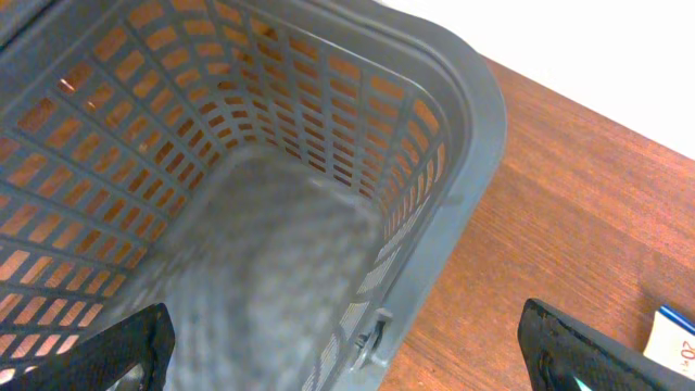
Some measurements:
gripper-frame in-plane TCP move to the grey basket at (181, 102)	Left 6 inches, up 0 inches.
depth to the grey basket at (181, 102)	13 inches.
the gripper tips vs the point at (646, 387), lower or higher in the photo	Higher.
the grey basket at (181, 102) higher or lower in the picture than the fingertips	Higher.
